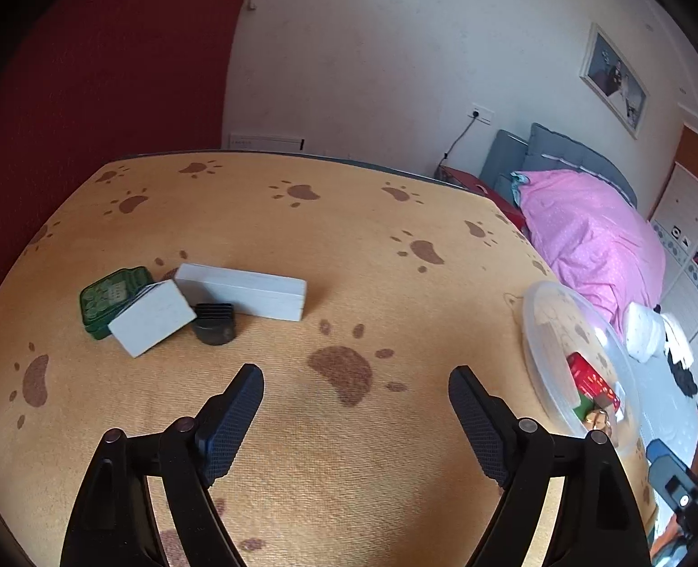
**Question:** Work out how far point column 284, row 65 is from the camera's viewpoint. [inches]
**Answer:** Approximately 40.9 inches.

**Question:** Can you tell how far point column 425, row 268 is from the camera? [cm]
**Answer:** Approximately 27.8 centimeters.

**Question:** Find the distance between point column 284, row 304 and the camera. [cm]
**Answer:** Approximately 18.2 centimeters.

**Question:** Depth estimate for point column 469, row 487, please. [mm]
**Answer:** Approximately 129 millimeters.

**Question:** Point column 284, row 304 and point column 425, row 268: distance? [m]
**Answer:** Approximately 0.158 meters.

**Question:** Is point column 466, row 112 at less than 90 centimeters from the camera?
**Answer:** No.

